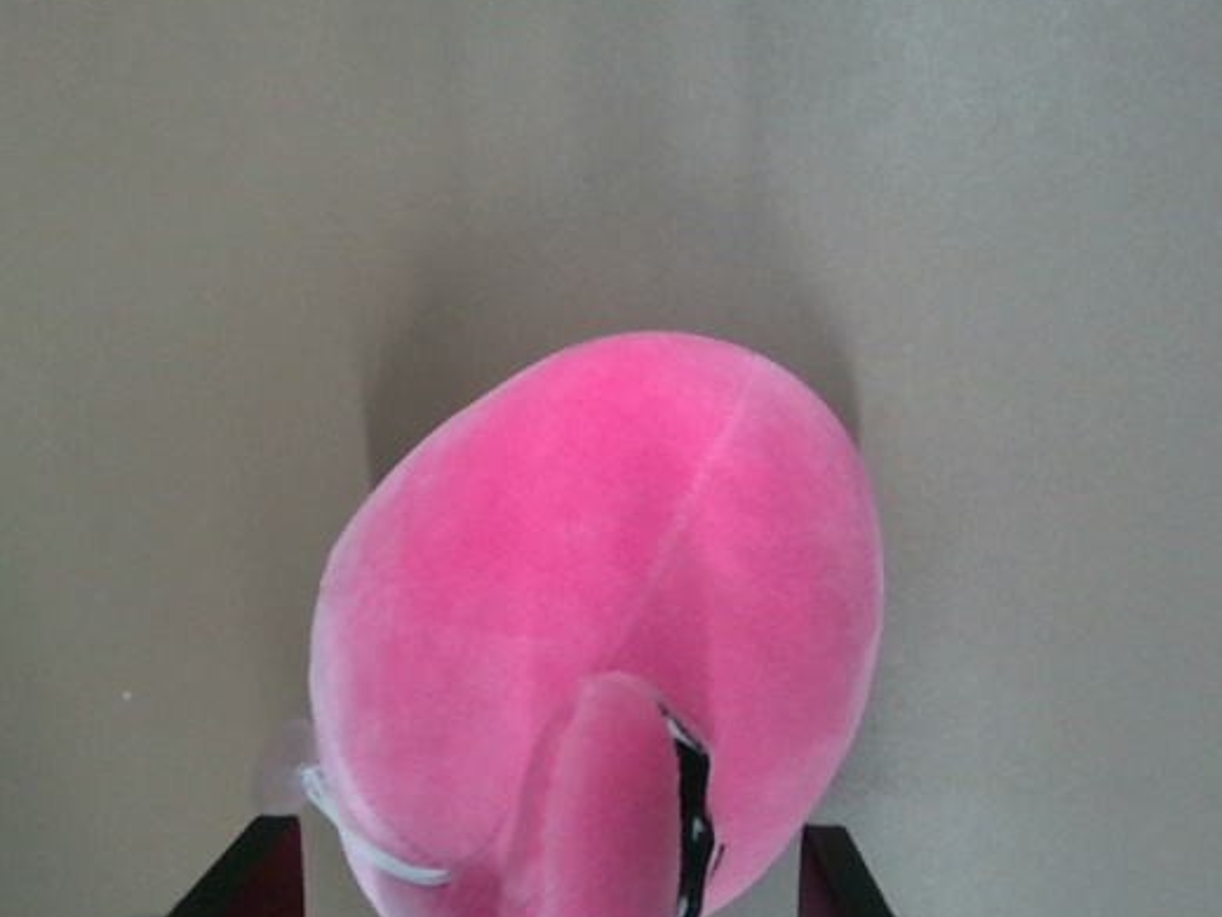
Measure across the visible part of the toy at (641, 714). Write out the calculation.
Real size ≈ 11.9 cm
Edge pixels: (313, 714), (858, 714)
Apparent size = 858 − 313 = 545 px
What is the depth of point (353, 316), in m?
0.284
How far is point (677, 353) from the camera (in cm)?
19.8
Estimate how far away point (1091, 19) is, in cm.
21.5
